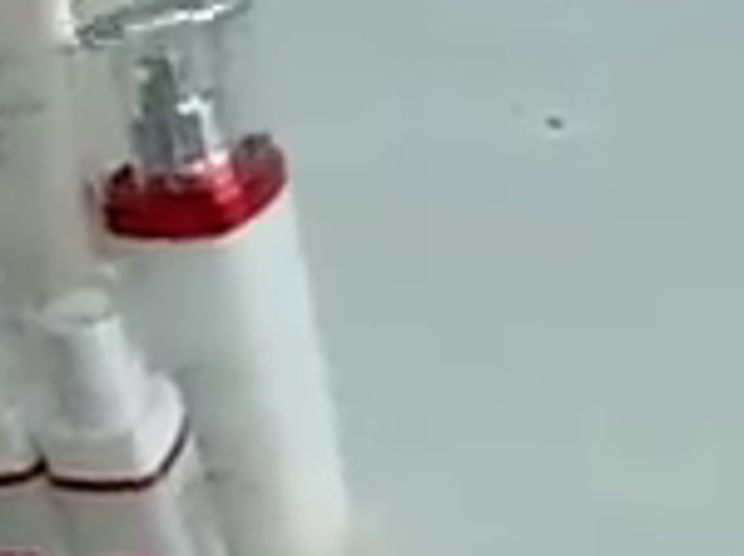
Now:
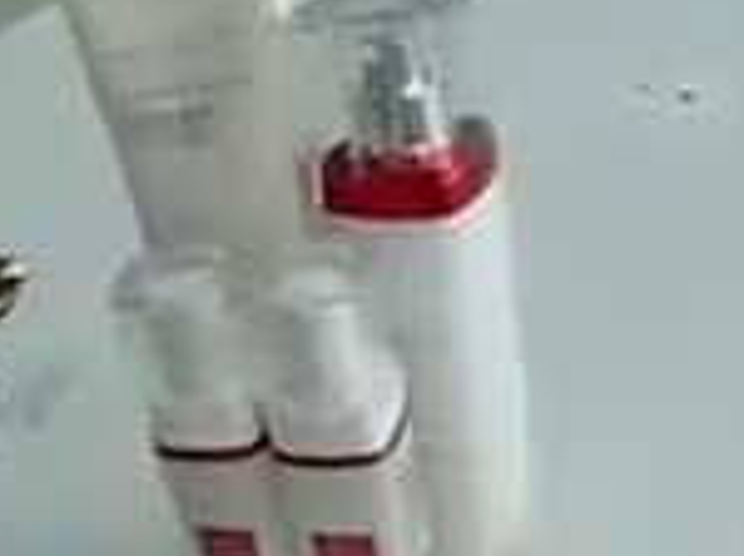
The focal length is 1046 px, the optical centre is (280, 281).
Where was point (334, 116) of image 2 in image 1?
[118, 137]
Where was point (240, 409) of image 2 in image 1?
[17, 434]
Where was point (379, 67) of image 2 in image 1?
[155, 85]
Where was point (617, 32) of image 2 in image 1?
[493, 56]
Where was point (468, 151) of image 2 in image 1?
[247, 168]
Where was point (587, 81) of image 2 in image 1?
[457, 105]
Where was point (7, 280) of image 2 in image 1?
out of view
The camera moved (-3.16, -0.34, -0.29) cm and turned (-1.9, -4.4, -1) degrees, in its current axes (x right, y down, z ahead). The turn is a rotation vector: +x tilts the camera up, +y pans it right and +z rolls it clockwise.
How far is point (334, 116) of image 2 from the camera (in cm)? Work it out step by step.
In image 1: (118, 137)
Lens distortion: small
Corrected for the turn = (118, 137) rotated by (1.9, 4.4, 1) degrees = (202, 101)
Parallax in x = 202 - 334 = -132 px
Pixels from centre = 202 - 280 = -78 px
Depth = (focal length * move right - pixels from centre * move ahead) / parallax = (1046 * (-3.16) - (-78) * (-0.29)) / (-132) = (-3305.36 - 22.62) / (-132) = -3327.98 / (-132) = 25.2 cm
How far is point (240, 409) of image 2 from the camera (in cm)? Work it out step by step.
In image 1: (17, 434)
Lens distortion: too large to triangulate
Estimated depth: about 22.9 cm
